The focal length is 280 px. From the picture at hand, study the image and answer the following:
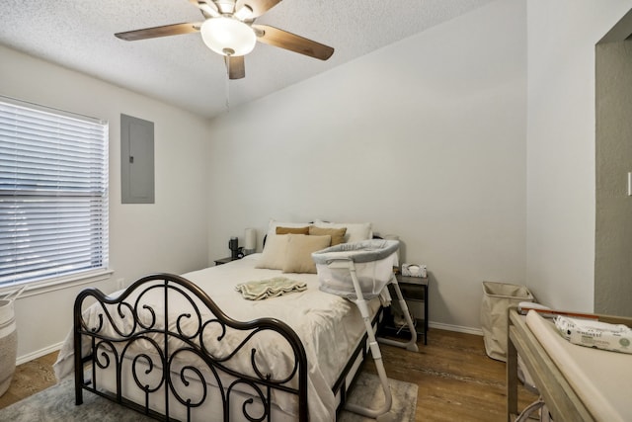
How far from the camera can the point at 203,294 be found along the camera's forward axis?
131 centimetres

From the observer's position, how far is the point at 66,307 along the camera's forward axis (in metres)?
2.52

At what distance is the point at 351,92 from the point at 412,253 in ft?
6.37

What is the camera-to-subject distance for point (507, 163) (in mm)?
2584

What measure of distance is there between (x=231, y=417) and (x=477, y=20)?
369 centimetres

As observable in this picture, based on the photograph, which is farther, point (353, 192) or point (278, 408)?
point (353, 192)

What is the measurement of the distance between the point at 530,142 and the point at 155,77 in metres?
3.67

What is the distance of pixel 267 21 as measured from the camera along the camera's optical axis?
2.37 metres

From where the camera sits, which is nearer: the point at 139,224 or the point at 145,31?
the point at 145,31

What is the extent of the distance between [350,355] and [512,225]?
199 cm

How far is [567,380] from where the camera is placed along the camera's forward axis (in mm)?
791

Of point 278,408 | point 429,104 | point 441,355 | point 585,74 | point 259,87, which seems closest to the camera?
point 278,408

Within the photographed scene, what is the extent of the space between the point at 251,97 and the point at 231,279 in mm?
2499

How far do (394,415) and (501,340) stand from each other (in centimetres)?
119

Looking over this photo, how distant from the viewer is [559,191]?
1.84 m

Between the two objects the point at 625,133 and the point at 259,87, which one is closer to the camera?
the point at 625,133

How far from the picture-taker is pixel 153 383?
4.95 ft

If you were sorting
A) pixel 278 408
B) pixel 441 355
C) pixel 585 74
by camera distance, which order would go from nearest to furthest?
pixel 278 408
pixel 585 74
pixel 441 355

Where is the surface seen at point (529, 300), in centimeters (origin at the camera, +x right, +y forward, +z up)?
(169, 219, -71)

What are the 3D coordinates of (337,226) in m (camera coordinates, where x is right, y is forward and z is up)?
(0.23, 2.96, -0.17)

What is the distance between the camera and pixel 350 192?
3209 mm

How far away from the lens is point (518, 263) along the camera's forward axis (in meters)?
2.56

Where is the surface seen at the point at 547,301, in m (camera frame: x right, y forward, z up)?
(1.73, 2.06, -0.68)
